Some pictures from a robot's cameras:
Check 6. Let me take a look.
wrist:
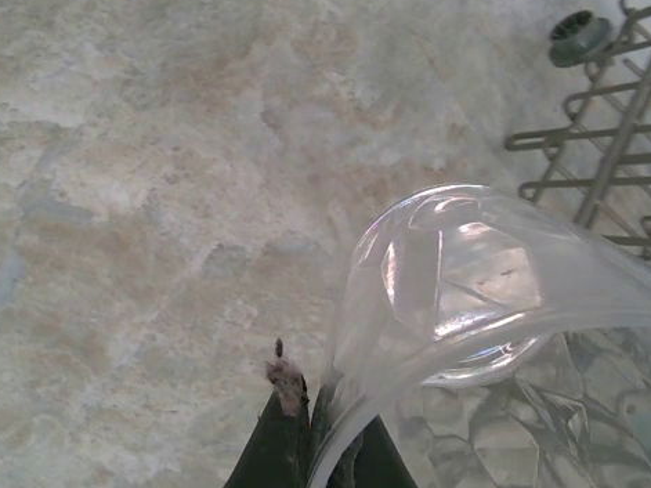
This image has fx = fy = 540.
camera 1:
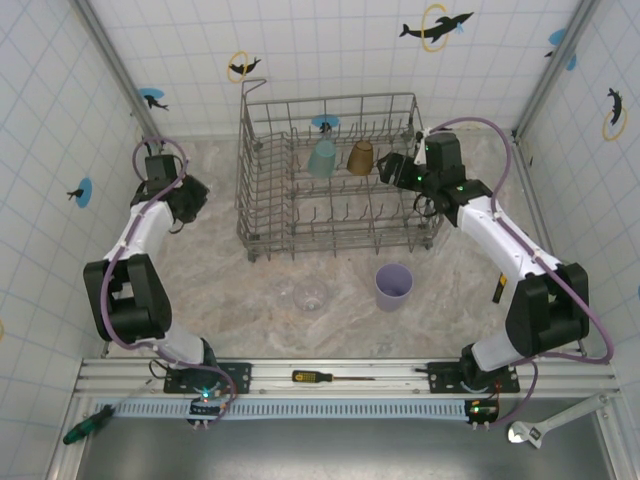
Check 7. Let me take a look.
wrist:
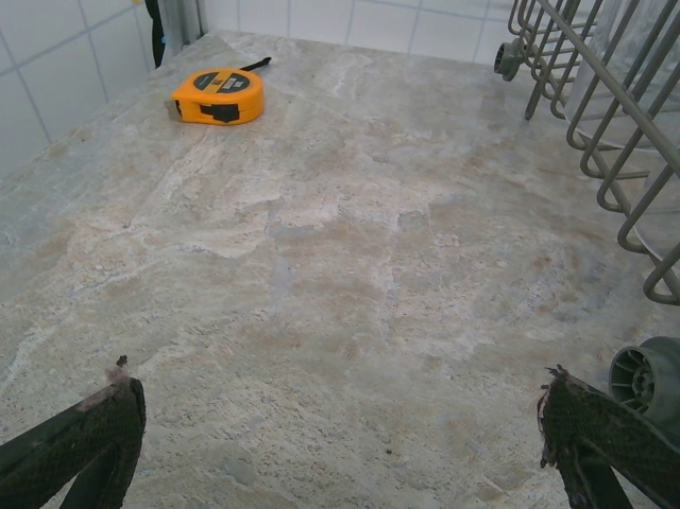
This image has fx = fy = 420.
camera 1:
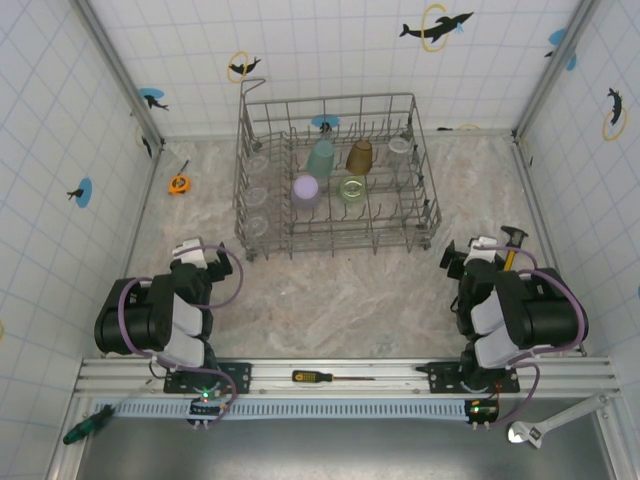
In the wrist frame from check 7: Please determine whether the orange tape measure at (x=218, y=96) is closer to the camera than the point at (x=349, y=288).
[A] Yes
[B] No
[B]

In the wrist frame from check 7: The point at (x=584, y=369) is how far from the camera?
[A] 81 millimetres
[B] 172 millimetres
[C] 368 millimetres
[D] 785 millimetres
[B]

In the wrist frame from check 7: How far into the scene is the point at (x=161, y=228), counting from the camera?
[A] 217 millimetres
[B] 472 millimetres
[A]

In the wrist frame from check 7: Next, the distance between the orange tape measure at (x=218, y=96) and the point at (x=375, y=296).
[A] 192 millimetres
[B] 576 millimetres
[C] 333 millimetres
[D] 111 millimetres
[A]

